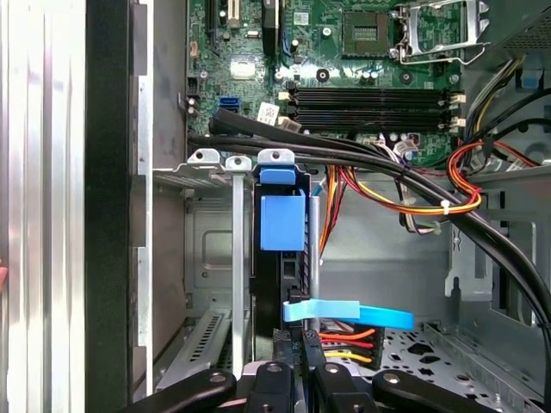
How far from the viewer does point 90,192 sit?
0.470 ft

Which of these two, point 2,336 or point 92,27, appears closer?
point 92,27

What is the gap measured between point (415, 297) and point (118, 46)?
30.6cm

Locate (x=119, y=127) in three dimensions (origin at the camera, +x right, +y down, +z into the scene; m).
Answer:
(-0.066, -0.035, 0.143)

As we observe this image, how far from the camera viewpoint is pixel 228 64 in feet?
0.983

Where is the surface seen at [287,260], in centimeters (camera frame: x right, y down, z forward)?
(0.6, 2.4, 16.6)

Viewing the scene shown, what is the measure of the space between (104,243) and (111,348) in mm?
45

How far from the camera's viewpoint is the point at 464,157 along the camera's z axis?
0.289m

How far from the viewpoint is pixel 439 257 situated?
321 millimetres

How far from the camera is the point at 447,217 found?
22.8 centimetres

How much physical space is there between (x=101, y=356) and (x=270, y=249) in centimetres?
8.6

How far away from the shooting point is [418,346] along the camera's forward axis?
10.92 inches

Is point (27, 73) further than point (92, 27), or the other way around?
point (27, 73)

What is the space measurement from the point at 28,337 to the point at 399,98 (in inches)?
16.03

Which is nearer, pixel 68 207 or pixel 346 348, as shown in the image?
pixel 346 348

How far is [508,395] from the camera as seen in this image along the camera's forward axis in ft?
0.641

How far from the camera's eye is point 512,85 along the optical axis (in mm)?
312
